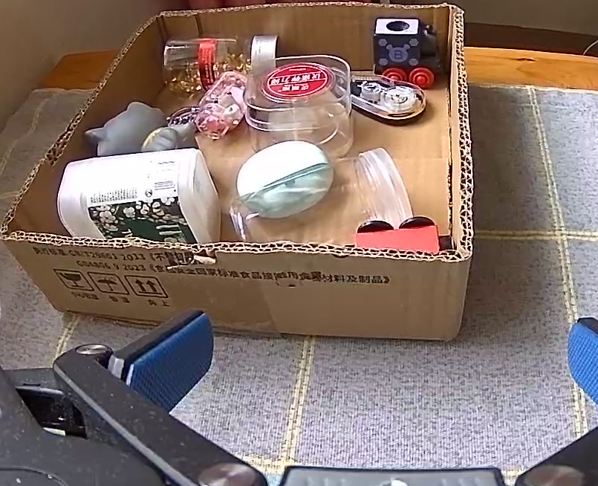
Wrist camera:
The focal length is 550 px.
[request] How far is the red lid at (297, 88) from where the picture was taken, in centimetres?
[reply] Roughly 36.1 centimetres.
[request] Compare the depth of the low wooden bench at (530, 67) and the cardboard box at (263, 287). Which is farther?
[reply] The low wooden bench.
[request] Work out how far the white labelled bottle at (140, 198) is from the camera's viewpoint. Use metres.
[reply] Roughly 0.290 metres.
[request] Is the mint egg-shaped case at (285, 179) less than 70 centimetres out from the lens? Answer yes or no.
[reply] Yes.
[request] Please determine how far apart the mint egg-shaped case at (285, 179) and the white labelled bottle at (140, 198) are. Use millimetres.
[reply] Roughly 90 millimetres.
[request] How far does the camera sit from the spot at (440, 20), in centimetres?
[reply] Roughly 39.4 centimetres.
